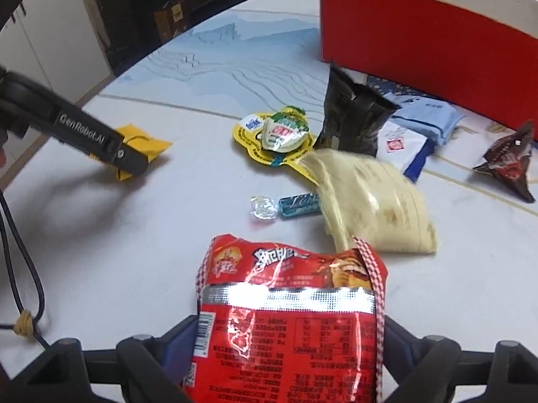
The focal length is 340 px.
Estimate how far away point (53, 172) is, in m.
0.299
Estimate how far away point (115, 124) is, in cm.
33.3
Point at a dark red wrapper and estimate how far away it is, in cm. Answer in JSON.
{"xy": [512, 157], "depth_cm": 21.9}
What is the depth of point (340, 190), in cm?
19.0
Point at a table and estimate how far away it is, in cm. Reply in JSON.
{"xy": [520, 277], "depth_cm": 20.4}
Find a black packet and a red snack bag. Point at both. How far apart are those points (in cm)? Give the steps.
Black packet: pixel (351, 112), depth ≈ 20.0 cm
Red snack bag: pixel (288, 324), depth ≈ 12.1 cm
Offset in the image plane ≈ 11.6 cm
Depth offset = 20.0 - 12.1 = 7.9 cm
Distance = √(offset in the image plane² + depth offset²) = √(11.6² + 7.9²) = 14.0 cm
